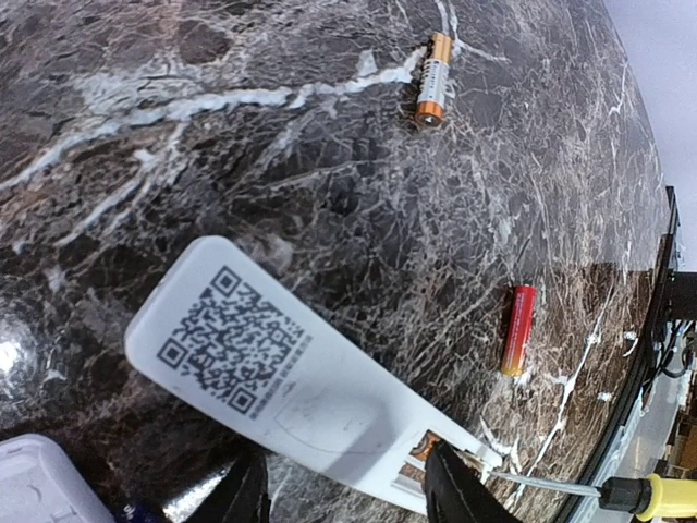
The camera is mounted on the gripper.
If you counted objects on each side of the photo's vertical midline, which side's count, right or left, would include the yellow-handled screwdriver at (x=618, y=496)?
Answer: right
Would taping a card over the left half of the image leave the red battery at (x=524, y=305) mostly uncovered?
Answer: yes
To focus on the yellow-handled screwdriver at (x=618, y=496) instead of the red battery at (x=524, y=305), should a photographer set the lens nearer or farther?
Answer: nearer
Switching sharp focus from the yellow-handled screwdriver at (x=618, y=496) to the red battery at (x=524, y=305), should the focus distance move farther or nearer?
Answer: farther
